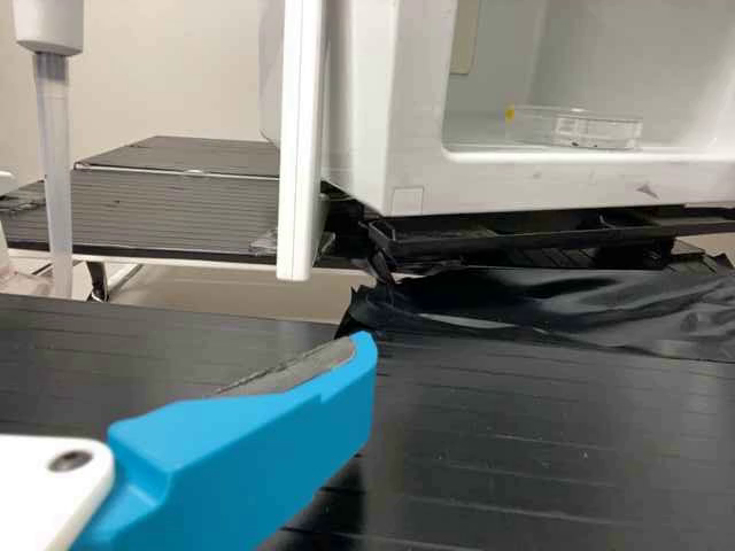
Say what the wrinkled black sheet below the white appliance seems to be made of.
It seems to be made of thin, shiny plastic.
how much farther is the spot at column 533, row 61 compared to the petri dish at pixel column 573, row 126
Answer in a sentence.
Compared with the petri dish at pixel column 573, row 126, the spot at column 533, row 61 is farther from the lens by 20.9 cm.
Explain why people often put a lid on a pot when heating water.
A lid traps heat and steam, so the water boils faster.
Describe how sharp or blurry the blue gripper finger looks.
Fairly sharp, slightly soft
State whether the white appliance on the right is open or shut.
Open
